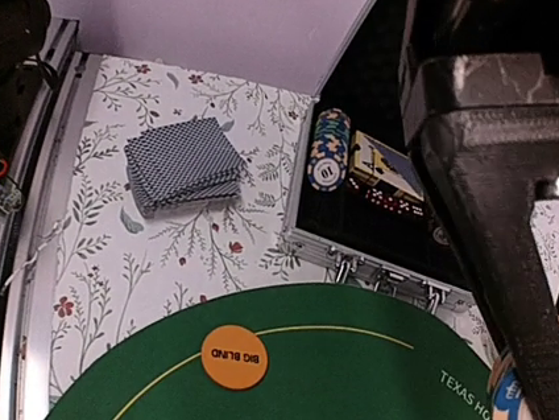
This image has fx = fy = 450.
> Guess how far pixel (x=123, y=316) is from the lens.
~299mm
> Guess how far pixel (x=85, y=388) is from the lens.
~254mm
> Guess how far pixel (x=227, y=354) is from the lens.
~304mm
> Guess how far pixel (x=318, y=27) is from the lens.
~558mm
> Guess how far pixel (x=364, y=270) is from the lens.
~389mm
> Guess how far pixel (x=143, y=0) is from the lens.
~500mm
